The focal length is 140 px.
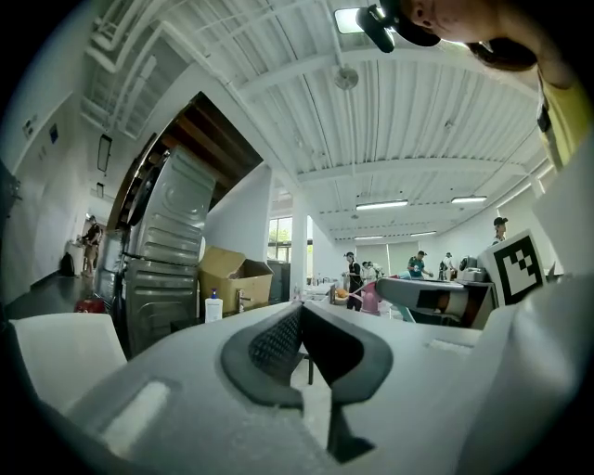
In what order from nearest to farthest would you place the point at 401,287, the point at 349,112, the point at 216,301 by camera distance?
the point at 401,287, the point at 216,301, the point at 349,112

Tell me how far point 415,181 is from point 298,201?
2467 millimetres

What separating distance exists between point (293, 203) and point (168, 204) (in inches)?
85.33

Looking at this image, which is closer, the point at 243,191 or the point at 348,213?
the point at 243,191

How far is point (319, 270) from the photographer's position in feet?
15.194

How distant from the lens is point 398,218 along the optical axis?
12.606 ft

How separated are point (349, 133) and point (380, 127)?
415 mm

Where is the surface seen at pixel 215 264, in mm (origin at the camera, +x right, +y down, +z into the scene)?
(-677, 239, 1045)

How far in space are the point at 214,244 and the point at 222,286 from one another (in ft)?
4.439

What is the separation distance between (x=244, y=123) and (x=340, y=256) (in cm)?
429.8

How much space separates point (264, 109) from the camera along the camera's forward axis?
4.161 feet

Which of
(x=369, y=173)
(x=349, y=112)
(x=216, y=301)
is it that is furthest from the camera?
(x=369, y=173)

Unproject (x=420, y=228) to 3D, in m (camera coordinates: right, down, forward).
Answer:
(4.190, -0.245, 3.895)

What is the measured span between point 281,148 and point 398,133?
164.6cm

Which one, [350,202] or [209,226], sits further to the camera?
[350,202]

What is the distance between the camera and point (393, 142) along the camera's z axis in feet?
5.121

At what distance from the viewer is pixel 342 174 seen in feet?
7.057

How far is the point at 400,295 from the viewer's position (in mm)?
127

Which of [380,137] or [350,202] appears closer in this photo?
[380,137]

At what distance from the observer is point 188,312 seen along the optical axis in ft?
2.663

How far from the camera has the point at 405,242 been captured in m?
4.179

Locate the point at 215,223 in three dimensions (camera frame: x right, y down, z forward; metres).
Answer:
(-1.369, -0.212, 2.133)

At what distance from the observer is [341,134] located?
160.2 cm
